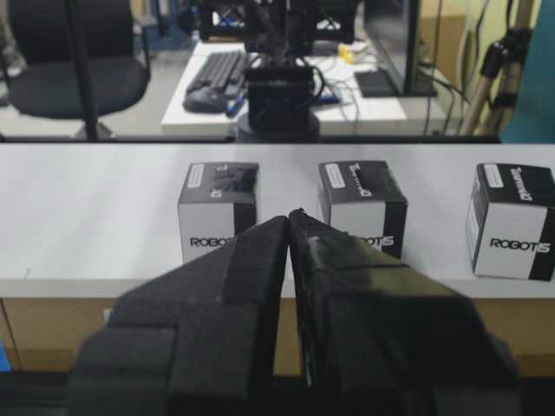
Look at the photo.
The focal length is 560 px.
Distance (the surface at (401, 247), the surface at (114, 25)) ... 185.7 cm
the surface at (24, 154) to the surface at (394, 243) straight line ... 37.2 cm
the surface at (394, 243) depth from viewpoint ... 35.6 cm
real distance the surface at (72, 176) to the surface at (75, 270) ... 14.8 cm
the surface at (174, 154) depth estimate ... 53.5 cm
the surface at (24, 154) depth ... 53.9 cm
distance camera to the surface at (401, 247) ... 35.8 cm
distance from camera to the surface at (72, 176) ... 49.7 cm
